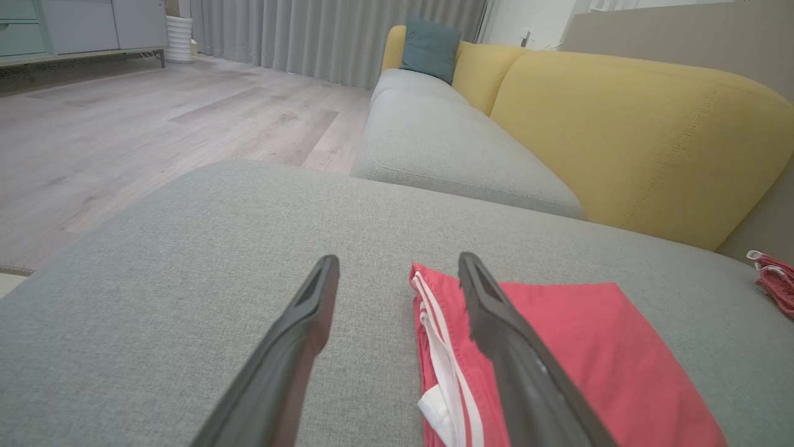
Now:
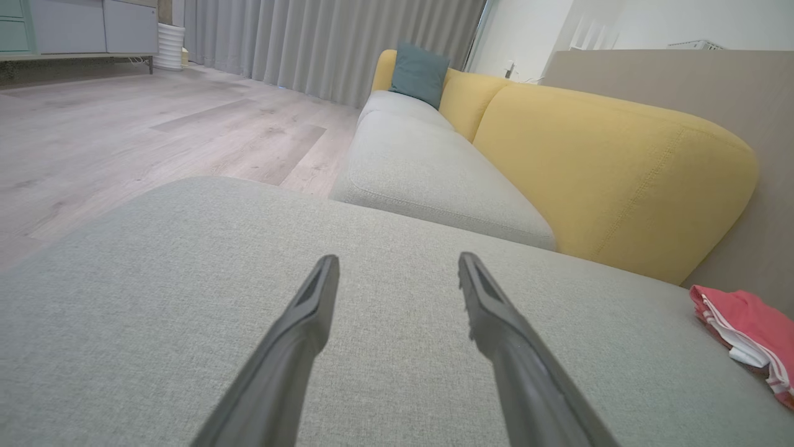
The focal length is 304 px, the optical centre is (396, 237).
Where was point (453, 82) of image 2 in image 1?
[465, 55]
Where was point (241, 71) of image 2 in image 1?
[250, 59]
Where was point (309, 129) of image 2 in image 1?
[321, 113]
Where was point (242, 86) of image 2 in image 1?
[252, 74]
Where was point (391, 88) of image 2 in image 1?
[402, 66]
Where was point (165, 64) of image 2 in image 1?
[175, 57]
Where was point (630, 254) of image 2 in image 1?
[662, 221]
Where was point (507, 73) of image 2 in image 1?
[523, 41]
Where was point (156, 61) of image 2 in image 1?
[166, 55]
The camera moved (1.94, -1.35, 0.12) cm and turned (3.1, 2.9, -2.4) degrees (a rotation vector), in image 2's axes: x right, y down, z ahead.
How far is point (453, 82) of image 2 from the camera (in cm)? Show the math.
In image 1: (465, 55)
Lens distortion: small
Corrected for the turn = (465, 55) rotated by (-3.1, -2.9, 2.4) degrees = (454, 81)
Parallax in x = 454 - 453 = 1 px, too small to triangulate
Depth ≈ 238.4 cm
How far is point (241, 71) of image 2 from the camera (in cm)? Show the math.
In image 1: (250, 59)
Lens distortion: small
Corrected for the turn = (250, 59) rotated by (-3.1, -2.9, 2.4) degrees = (243, 70)
Parallax in x = 243 - 241 = 2 px, too small to triangulate
Depth ≈ 333.2 cm
